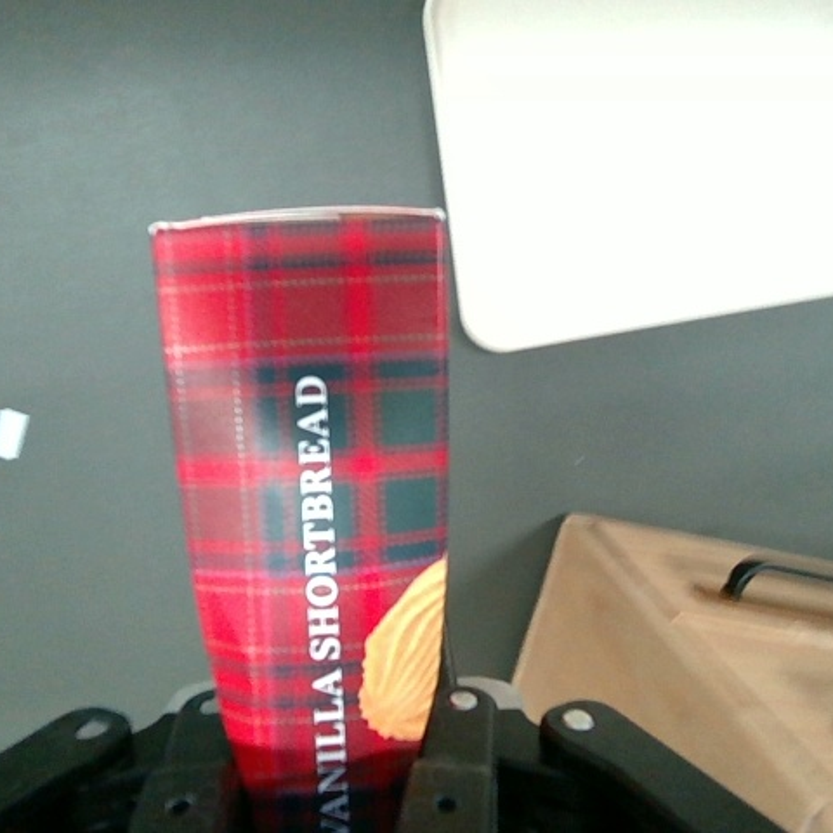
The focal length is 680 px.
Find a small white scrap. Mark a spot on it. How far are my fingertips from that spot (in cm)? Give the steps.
Where the fingertips would meet: at (348, 641), depth: about 16.3 cm
Small white scrap: at (7, 432), depth: about 50.5 cm
Forward = object depth - fingertip depth = 50.5 - 16.3 = 34.2 cm
Right of the fingertips: about -28.3 cm
Down from the fingertips: about -4.7 cm
Distance = sqrt(forward^2 + right^2 + down^2) = sqrt(34.2^2 + (-28.3)^2 + (-4.7)^2) = 44.6 cm
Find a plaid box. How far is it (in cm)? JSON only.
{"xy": [308, 521], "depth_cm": 9.8}
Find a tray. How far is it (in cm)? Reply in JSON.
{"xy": [674, 155], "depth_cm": 49.3}
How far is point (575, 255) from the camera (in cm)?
50.6
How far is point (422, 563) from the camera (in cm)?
10.5
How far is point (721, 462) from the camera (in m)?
0.575
